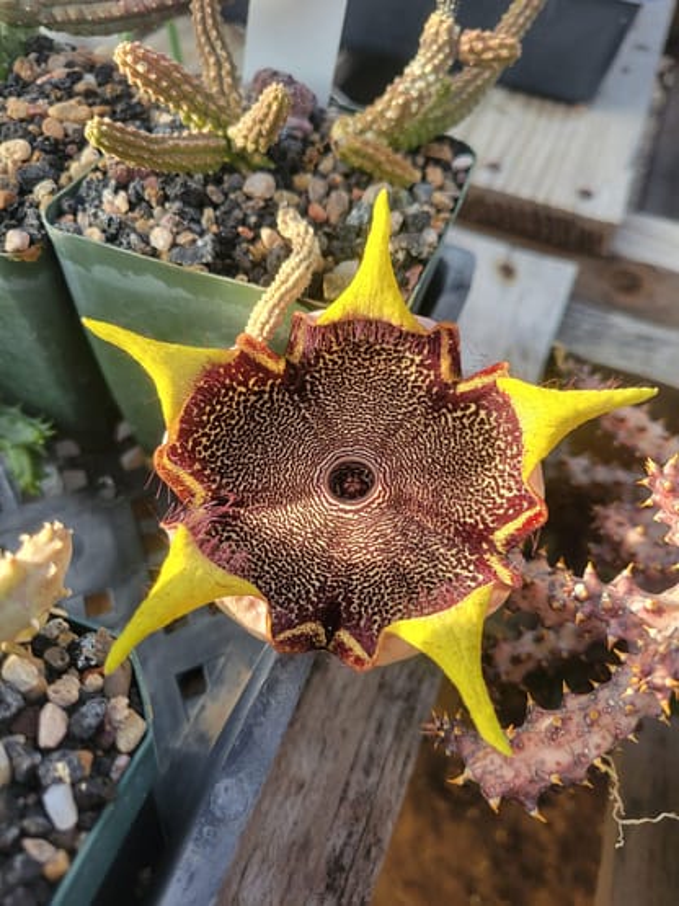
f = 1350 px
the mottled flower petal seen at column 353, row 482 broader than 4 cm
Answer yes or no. yes
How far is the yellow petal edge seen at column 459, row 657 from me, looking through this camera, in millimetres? Roughly 247 mm.
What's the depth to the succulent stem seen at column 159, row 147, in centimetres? Its depth is about 31.1 cm.
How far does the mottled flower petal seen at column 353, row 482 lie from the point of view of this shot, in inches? The mottled flower petal seen at column 353, row 482 sits about 11.9 in away.
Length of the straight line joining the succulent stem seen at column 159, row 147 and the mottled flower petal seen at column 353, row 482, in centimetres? About 8.9 cm, straight-line.
